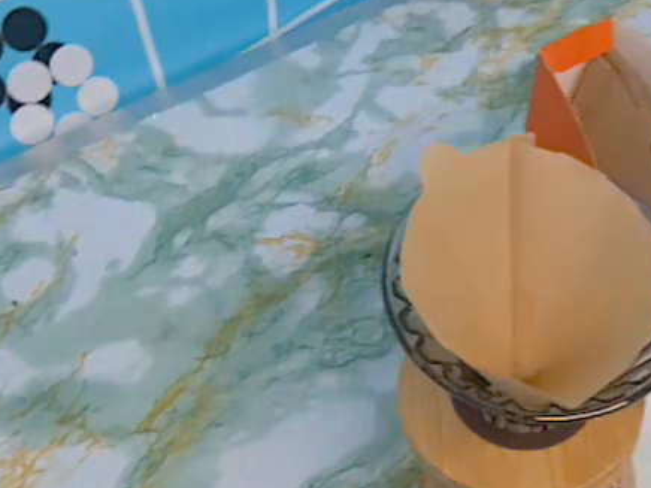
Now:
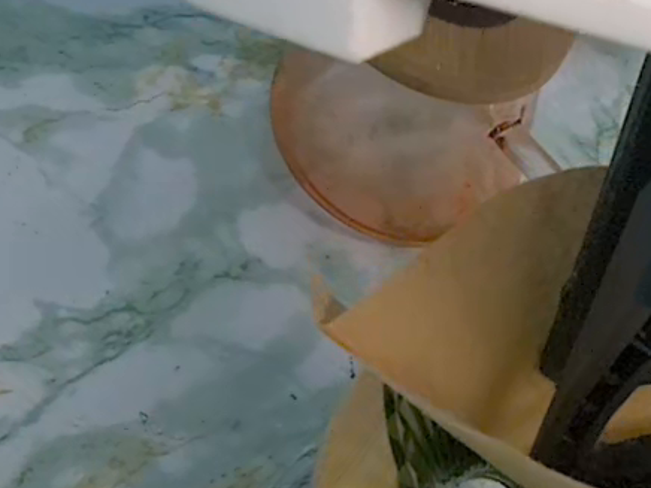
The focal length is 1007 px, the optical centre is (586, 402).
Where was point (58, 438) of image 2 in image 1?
out of view
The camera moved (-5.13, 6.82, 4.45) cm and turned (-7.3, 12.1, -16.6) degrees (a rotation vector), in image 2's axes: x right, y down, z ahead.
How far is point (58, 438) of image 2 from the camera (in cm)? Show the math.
Match in image 1: out of view, so can't triangulate
Depth by eye ≈ 32.6 cm
